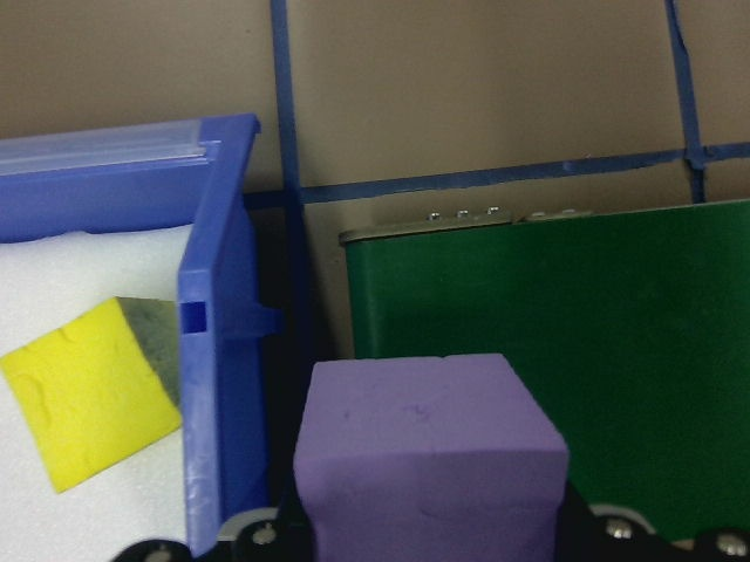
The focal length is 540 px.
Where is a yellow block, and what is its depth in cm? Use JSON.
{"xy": [91, 397], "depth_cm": 22.5}
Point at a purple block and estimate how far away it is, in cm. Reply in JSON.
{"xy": [430, 459], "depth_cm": 12.4}
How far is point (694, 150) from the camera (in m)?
0.324
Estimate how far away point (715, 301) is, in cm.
25.0
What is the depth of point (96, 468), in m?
0.222
